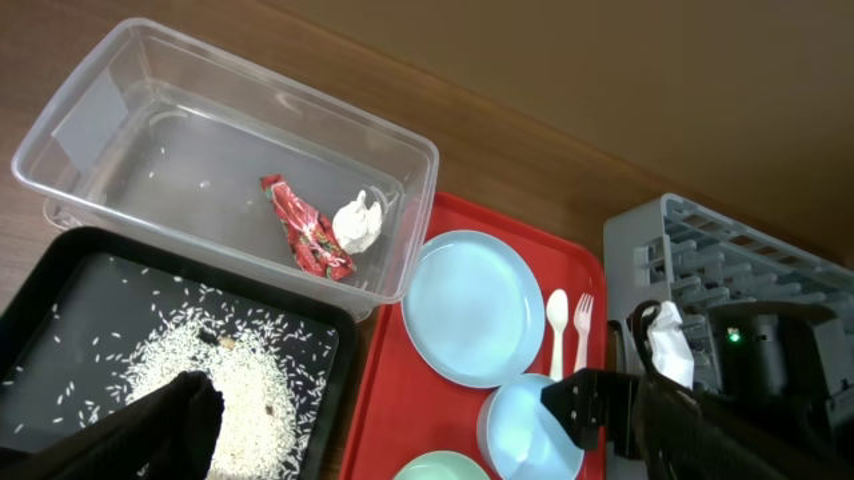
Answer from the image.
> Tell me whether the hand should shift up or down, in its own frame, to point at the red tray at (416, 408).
Down.
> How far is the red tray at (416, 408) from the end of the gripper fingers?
386 millimetres.
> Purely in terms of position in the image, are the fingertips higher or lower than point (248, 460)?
Higher.
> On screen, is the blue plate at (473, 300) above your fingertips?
Yes.
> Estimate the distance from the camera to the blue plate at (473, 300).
519 millimetres.
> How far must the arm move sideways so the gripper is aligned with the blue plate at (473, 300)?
53 millimetres right.
